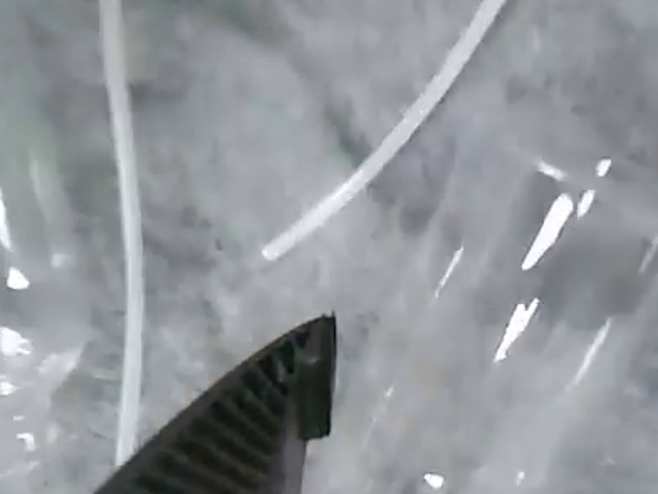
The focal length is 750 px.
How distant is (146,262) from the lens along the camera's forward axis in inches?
6.76

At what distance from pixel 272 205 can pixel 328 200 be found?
12 mm

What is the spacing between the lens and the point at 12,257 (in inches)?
6.62

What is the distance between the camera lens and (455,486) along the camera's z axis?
182 millimetres

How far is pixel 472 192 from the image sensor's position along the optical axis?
0.16 meters

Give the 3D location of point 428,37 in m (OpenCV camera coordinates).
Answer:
(0.021, -0.043, 0.155)

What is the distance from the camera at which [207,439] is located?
104 mm

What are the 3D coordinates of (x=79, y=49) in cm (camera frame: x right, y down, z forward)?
(-4.9, -3.9, 15.7)

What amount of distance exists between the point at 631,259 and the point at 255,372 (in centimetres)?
9.4

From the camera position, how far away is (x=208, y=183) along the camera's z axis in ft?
0.55

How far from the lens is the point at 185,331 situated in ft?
0.58

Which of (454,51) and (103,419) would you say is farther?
(103,419)

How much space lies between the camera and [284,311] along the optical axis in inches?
6.80

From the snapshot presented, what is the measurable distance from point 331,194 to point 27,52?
6.5 cm

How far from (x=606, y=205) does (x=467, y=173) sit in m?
0.03

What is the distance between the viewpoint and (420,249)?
166 mm

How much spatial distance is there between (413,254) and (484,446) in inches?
2.00

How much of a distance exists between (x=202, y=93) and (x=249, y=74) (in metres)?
0.01

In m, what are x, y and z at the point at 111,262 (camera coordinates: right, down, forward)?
(-0.046, 0.003, 0.170)
